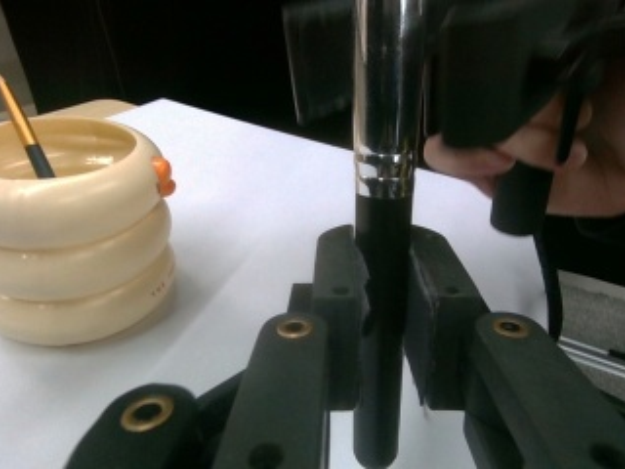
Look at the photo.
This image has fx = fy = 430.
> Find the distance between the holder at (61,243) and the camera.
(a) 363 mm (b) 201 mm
(b) 201 mm
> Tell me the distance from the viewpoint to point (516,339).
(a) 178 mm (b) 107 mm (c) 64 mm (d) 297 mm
(c) 64 mm
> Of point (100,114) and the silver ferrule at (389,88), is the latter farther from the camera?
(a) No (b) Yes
(a) No
